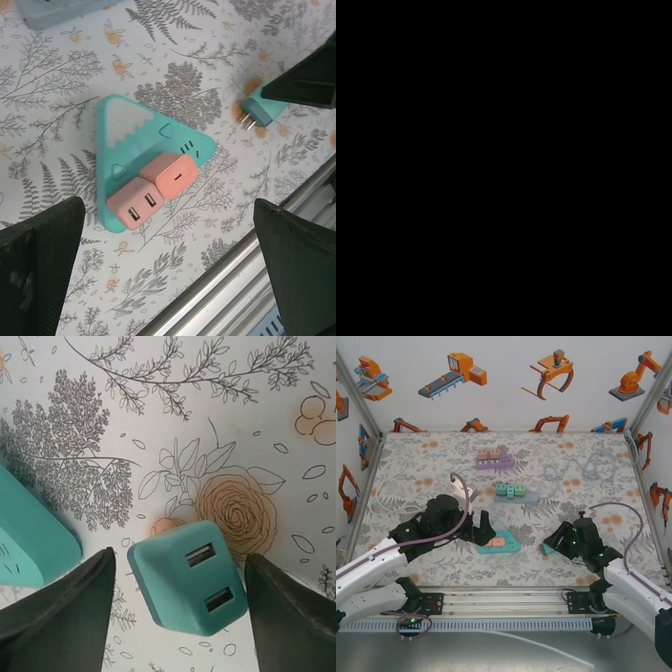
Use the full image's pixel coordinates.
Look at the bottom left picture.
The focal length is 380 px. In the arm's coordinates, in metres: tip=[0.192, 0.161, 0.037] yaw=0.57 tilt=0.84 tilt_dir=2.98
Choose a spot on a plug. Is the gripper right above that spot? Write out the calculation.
Plug: at (187, 576)
Spot straight below the gripper: (180, 560)
Error right in the picture ≈ 0.010 m
Error up in the picture ≈ -0.001 m
Picture right, in the arm's axes = (cos(yaw), sin(yaw)) = (cos(0.57), sin(0.57)) = (0.842, 0.540)
Picture up, in the arm's axes = (-sin(yaw), cos(yaw)) = (-0.540, 0.842)
Move = error right × picture right + error up × picture up = 0.010 × (0.842, 0.540) + (-0.001) × (-0.540, 0.842) = (0.009, 0.005) m
Goal = tip + move = (0.192, 0.161) + (0.009, 0.005) = (0.201, 0.166) m
Distance to move = √(0.009² + 0.005²) = 0.010 m
Lined up (within 0.02 m)? 0.010 < 0.02, so yes
